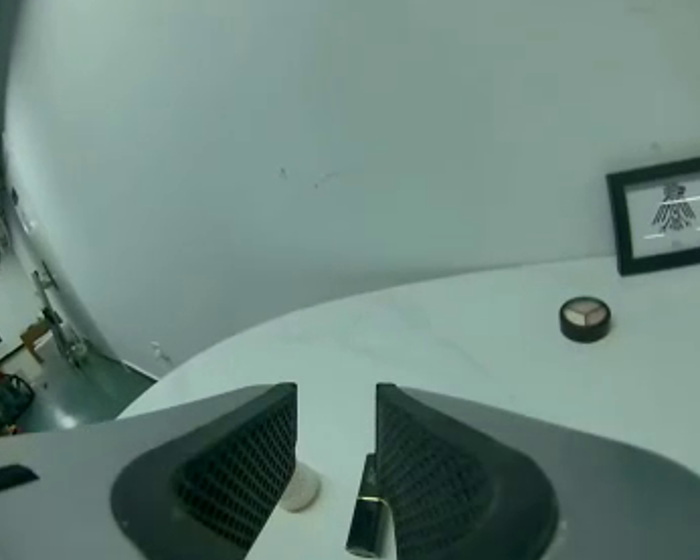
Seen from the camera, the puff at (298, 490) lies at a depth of 21.5 cm.
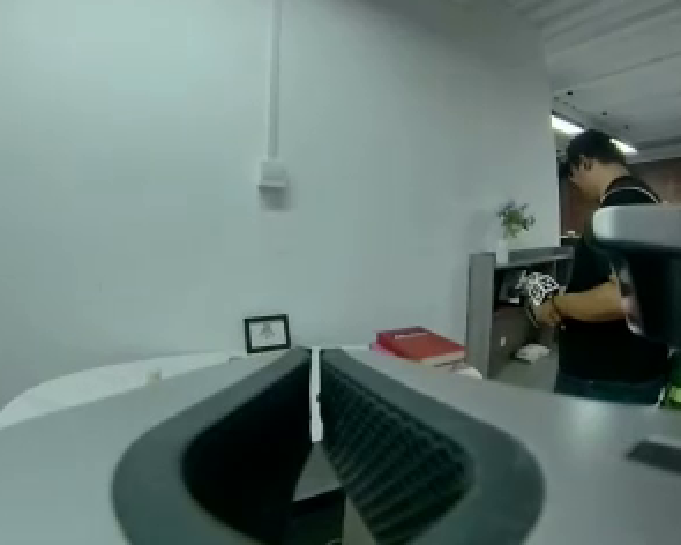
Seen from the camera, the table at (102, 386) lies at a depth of 77.6 cm.
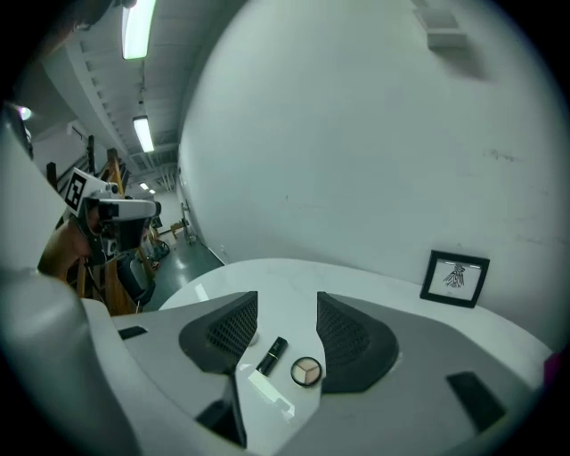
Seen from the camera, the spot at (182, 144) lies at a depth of 168.9 cm.
